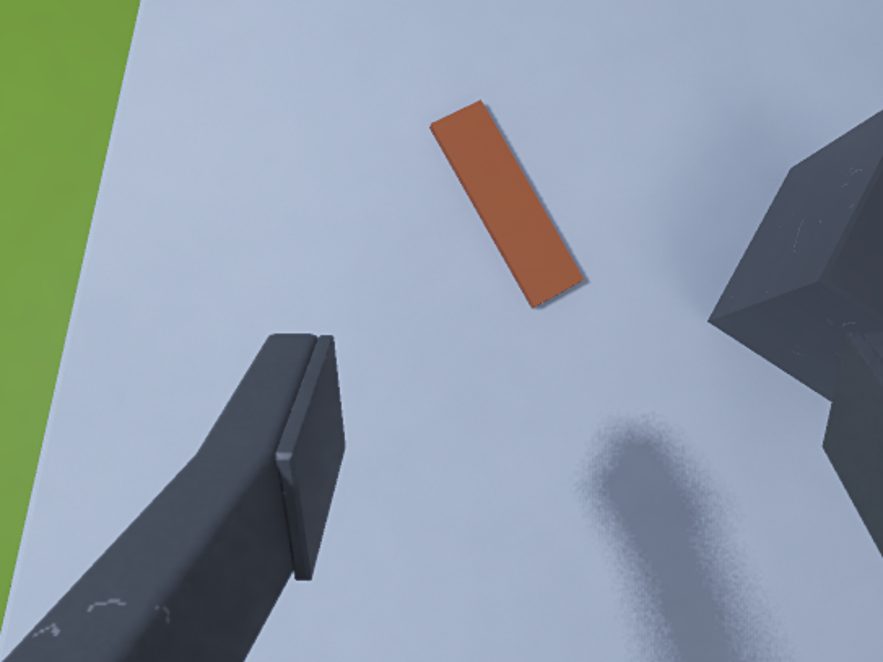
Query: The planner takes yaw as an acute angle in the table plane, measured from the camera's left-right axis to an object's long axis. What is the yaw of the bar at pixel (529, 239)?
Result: roughly 61 deg
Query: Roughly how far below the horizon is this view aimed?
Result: roughly 80 deg
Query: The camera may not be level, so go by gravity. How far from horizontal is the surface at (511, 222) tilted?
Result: roughly 0 deg
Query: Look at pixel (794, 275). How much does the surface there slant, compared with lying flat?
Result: roughly 90 deg
